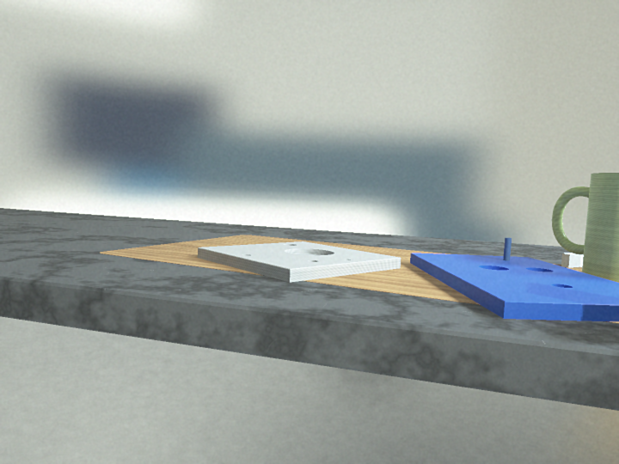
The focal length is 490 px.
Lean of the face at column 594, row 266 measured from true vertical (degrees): 0°
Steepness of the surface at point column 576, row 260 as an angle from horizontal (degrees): 90°
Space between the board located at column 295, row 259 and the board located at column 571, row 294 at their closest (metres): 0.019 metres
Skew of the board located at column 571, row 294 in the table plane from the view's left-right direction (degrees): 87°
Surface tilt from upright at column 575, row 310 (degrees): 0°
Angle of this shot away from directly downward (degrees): 85°
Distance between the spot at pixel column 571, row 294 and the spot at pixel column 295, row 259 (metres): 0.209 metres
